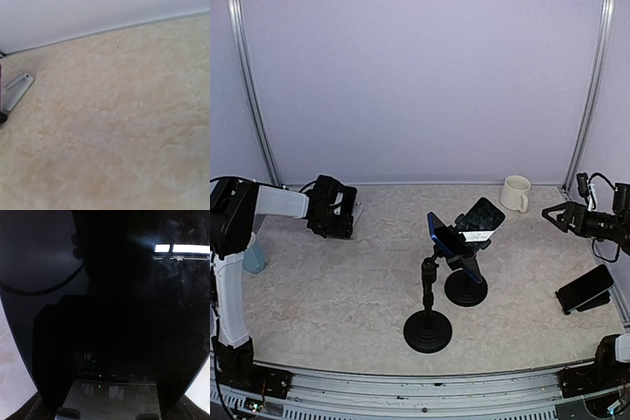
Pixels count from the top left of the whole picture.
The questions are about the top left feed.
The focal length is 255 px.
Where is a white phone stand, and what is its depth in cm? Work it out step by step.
Location: (18, 89)
Opposite edges: (2, 106), (27, 73)
Apparent size = sqrt((27 - 2)**2 + (106 - 73)**2) = 41 px
Physical size ~ 11.1 cm
Depth = focal length * physical size / apparent size = 255 * 11.1 / 41 = 69.0 cm
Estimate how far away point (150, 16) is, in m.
0.52
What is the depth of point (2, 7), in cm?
71.4
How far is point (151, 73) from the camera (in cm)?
42.0
